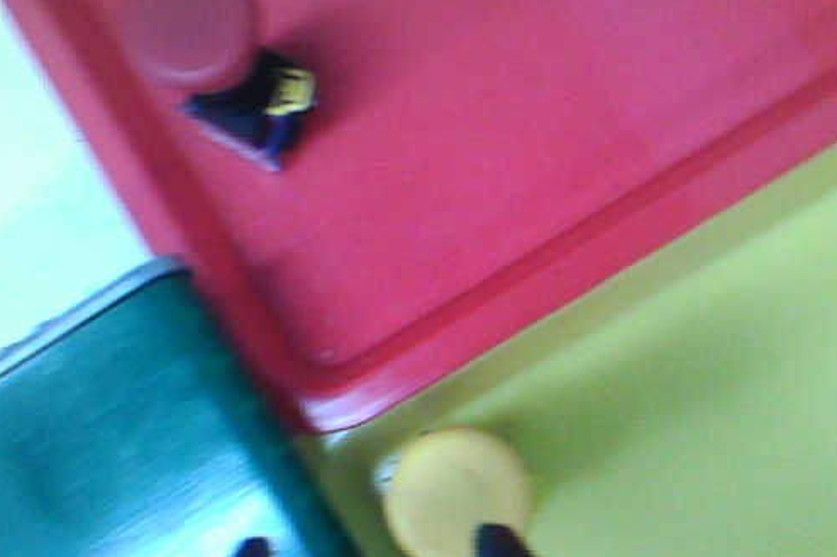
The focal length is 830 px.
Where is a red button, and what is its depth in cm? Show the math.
Location: (192, 31)
Opposite edges: (124, 37), (256, 37)
Size in pixels = 256 - 124 = 132 px
Actual size ≈ 3.7 cm
Distance = focal length · actual size / size in pixels = 830 · 3.7 / 132 = 23.3 cm
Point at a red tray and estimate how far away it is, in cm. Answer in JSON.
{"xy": [515, 137], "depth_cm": 29.4}
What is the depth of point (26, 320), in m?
0.312
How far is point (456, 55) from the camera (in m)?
0.298
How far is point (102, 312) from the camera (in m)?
0.234
